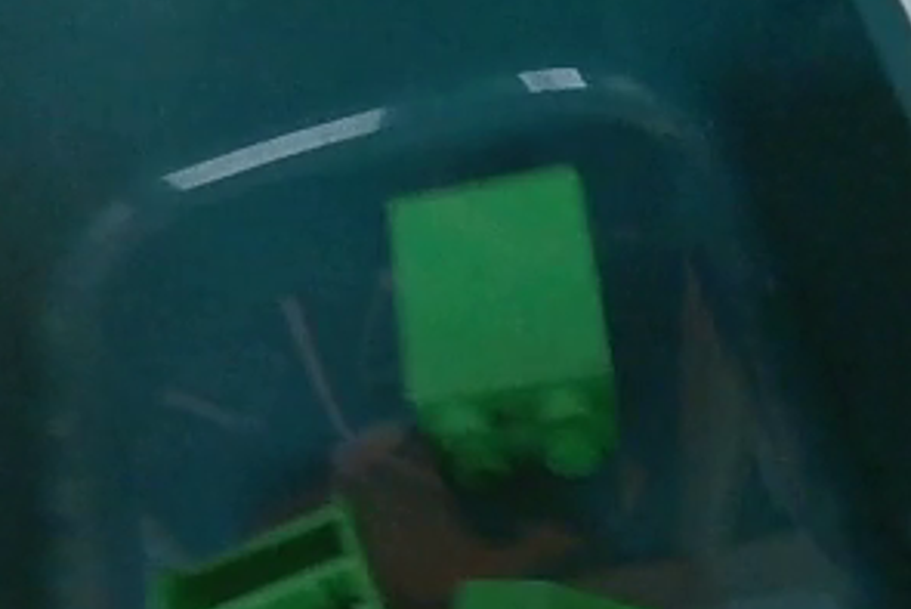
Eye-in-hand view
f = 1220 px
In the robot's view, is the green lego at 507,363 wider than 6.8 cm? Answer in JSON.
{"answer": false}
Going by the photo, to move the teal bin at 103,316 to where the green lego at 507,363 is, would you go right or left? Answer in JSON.
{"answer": "right"}
